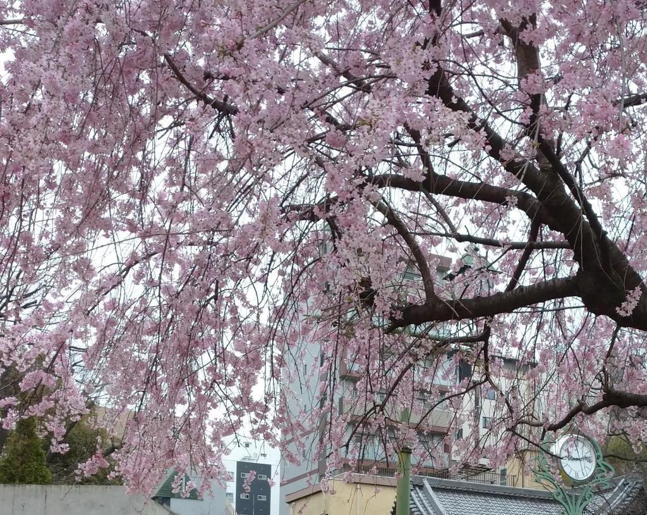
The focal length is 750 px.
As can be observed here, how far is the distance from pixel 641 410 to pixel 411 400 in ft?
5.93

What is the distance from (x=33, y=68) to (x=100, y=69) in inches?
23.1

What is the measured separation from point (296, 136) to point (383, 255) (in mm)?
1428

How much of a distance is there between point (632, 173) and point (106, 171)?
247cm

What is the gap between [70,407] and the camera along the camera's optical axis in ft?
26.0

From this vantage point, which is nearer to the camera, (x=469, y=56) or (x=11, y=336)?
(x=469, y=56)

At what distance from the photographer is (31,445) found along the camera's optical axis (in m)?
12.7

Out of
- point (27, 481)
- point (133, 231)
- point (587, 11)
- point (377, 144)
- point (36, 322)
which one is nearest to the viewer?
point (377, 144)

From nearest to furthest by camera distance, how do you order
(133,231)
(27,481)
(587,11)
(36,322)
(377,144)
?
1. (377,144)
2. (587,11)
3. (133,231)
4. (36,322)
5. (27,481)

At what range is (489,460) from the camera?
7.78m

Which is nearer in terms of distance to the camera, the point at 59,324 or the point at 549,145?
the point at 549,145

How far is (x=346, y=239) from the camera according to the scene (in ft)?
12.0

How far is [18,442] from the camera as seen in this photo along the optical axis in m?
12.7

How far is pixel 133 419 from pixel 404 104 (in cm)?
337

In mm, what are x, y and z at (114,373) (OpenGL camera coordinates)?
(-1442, -801, -5172)

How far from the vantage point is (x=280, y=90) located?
3.32 metres

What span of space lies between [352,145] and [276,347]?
2.77 metres

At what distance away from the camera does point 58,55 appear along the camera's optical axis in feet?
8.95

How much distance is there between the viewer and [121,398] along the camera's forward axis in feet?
18.4

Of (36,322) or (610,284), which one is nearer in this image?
(610,284)

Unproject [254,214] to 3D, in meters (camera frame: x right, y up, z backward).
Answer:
(-0.35, 0.22, -3.78)

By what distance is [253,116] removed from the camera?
122 inches

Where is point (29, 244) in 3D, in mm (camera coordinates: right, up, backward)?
(-1493, 66, -3803)
